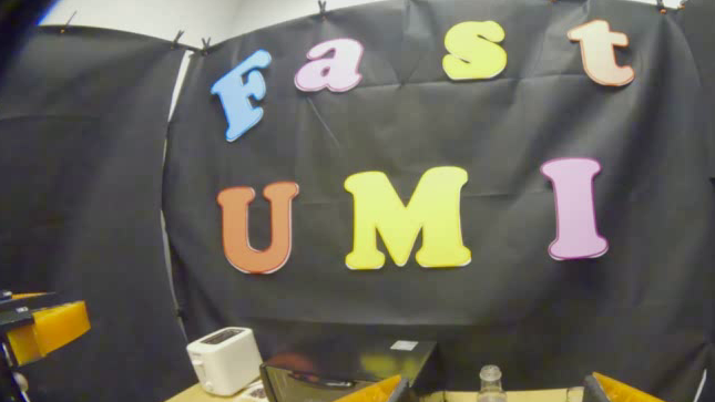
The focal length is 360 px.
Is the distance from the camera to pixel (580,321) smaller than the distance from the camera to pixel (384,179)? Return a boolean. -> true
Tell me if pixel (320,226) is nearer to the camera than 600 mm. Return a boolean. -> false
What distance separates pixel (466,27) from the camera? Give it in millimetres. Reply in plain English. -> The depth of pixel (466,27) is 977 mm.
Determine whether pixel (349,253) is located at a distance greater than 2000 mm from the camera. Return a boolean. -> false
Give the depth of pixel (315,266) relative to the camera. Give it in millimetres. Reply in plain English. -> The estimated depth of pixel (315,266) from the camera is 1014 mm.
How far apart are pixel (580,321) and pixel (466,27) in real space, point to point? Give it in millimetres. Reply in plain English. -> The 3D distance between pixel (580,321) and pixel (466,27) comes to 1063 mm.
